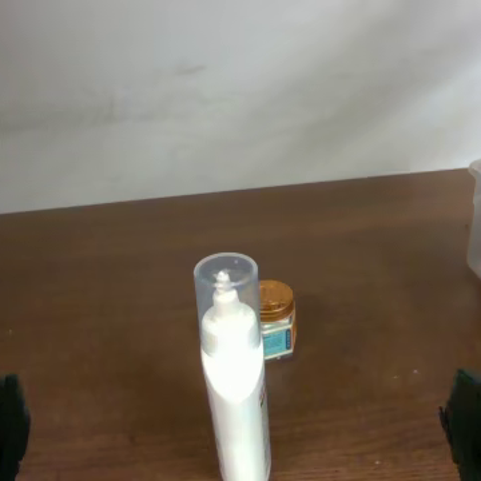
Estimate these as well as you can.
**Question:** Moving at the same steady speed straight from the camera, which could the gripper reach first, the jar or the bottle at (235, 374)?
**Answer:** The bottle.

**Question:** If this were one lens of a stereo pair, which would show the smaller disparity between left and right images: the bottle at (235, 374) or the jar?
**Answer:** The jar.

